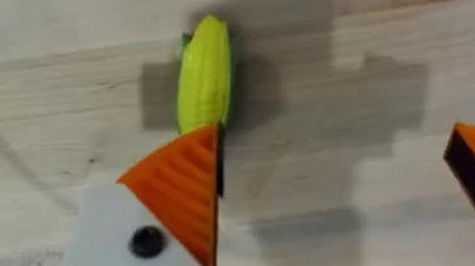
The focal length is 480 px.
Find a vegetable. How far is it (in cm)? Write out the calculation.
Location: (203, 75)
Endpoints: (178, 74), (232, 74)
Apparent size = 232 - 178 = 54 px
Real size ≈ 3.3 cm
Depth = focal length * real size / apparent size = 480 * 3.3 / 54 = 29.3 cm
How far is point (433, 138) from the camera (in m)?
0.330
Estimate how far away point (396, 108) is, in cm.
32.4
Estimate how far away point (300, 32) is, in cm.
31.0
